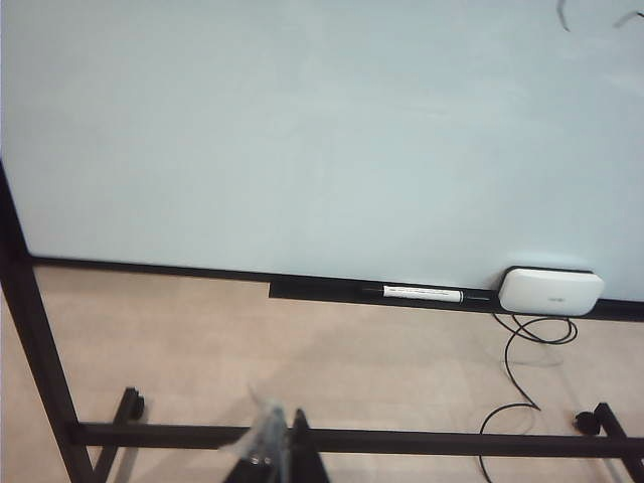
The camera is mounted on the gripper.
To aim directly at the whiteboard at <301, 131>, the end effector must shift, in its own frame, down.
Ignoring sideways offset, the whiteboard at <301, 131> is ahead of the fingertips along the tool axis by 42.1 cm.
